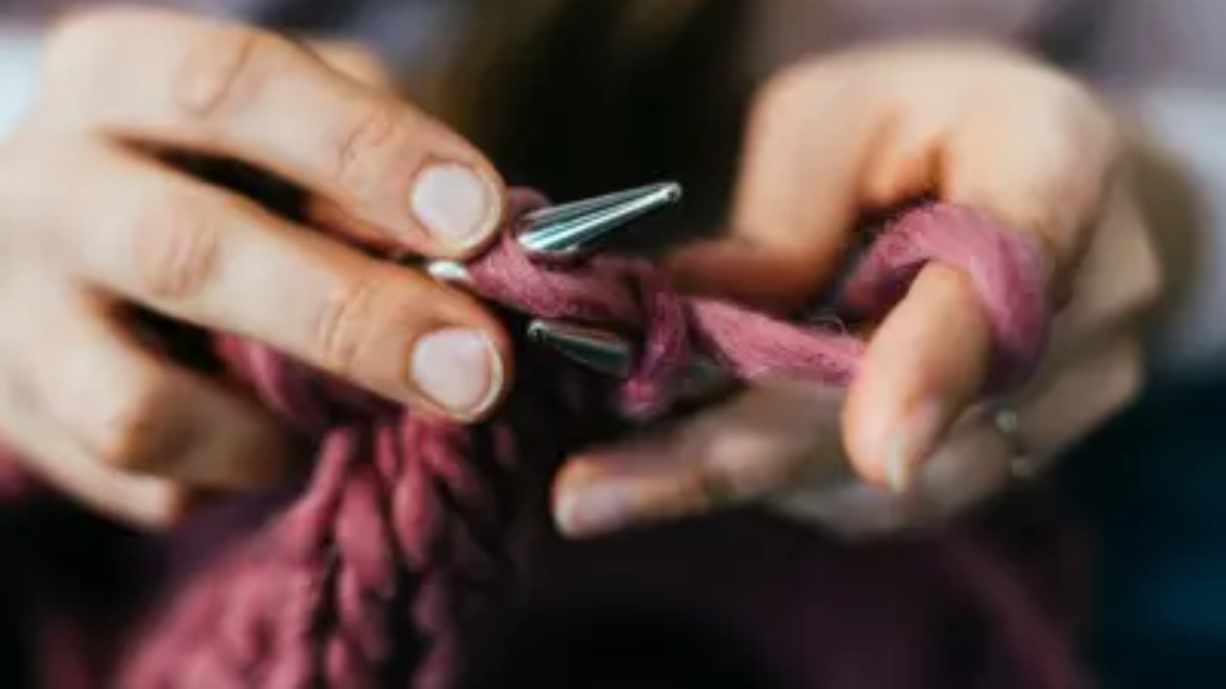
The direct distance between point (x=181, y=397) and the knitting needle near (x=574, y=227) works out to 9 cm.
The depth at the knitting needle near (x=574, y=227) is 38 cm.
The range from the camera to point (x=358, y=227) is 42 cm.
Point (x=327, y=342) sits 41 cm from the camera.
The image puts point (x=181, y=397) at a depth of 44 cm.
